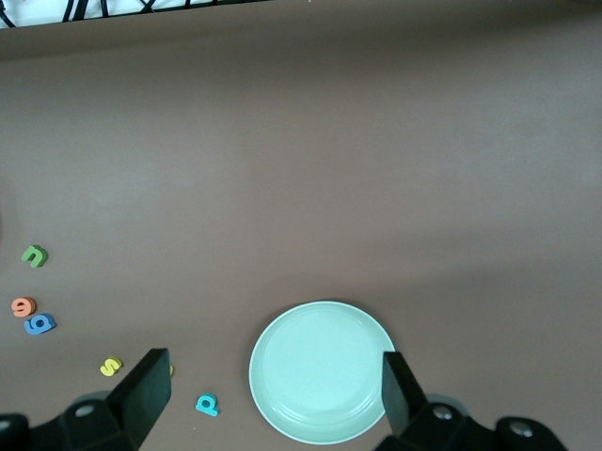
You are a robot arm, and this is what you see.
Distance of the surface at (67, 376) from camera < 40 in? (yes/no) yes
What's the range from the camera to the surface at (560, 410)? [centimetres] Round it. 51 cm
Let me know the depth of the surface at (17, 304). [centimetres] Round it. 48 cm
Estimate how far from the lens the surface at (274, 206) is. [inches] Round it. 19 in
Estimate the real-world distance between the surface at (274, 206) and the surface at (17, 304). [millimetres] 368 mm
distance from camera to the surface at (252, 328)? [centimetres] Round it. 50 cm
